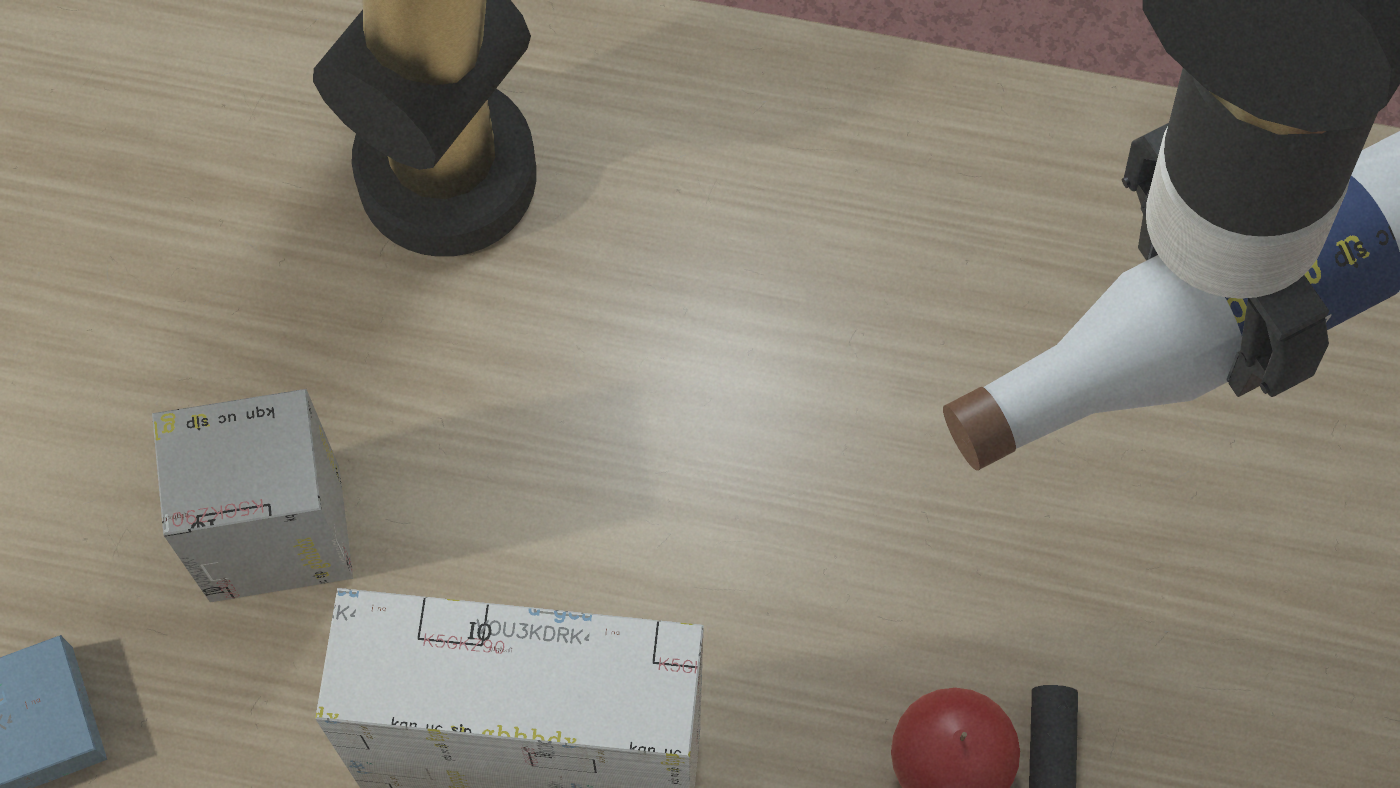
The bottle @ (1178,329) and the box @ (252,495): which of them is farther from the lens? the box
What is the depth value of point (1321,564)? ~1.26 m
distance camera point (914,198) ~1.34 m
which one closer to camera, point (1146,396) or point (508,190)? point (1146,396)
